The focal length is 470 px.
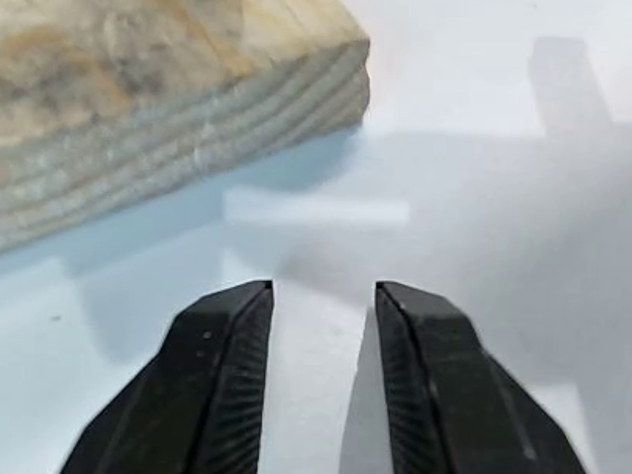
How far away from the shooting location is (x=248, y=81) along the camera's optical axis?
0.328 ft

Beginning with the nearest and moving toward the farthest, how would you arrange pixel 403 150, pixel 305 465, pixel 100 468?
1. pixel 100 468
2. pixel 305 465
3. pixel 403 150

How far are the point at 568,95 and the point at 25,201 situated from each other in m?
0.140

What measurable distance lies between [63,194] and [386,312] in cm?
7.1

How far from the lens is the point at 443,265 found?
4.33 inches

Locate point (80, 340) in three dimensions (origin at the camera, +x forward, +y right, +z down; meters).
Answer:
(0.097, -0.049, 0.022)

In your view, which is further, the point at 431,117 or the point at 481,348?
the point at 431,117

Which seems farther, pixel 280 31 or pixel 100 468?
pixel 280 31

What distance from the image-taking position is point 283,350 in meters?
0.099

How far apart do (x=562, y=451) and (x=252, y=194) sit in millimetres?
83

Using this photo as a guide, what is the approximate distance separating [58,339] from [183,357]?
46 mm

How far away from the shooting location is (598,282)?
11.0 cm

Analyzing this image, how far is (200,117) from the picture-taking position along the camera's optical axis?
0.101 meters

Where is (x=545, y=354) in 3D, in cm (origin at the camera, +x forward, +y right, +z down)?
(10.1, 5.0, 2.6)

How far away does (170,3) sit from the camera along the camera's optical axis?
0.343 feet

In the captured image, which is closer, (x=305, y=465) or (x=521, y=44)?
(x=305, y=465)

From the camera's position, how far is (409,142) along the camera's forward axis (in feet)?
0.411

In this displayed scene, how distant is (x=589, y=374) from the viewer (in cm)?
10.0

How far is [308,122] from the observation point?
0.118 metres

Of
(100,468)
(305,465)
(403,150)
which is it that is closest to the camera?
(100,468)

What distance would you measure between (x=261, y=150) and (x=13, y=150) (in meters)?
0.052

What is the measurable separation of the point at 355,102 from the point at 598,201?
6.7cm

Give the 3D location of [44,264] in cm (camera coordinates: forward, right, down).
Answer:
(10.4, -6.0, 0.6)
